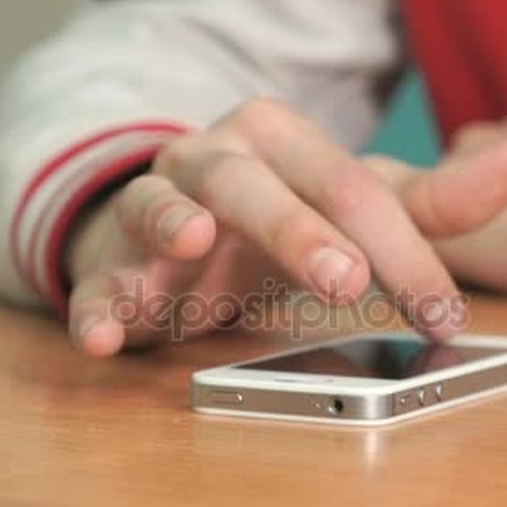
The phone screen at pixel column 376, row 359 appears at a camera distance of 61.3 centimetres.
The z-distance from the camera to the white smartphone at pixel column 372, row 377 is 58.7 centimetres.
Between pixel column 134, row 19 and the ribbed cuff at pixel column 72, row 196, the more distant from the lens is pixel column 134, row 19.
Looking through the camera, pixel column 405, row 11 is about 100.2 centimetres away.
The white smartphone at pixel column 372, row 377 and the ribbed cuff at pixel column 72, row 196 sit about 19.3 centimetres from each other.
The vector from the phone screen at pixel column 376, row 359 to pixel column 405, row 11 has a length of 41.2 centimetres.
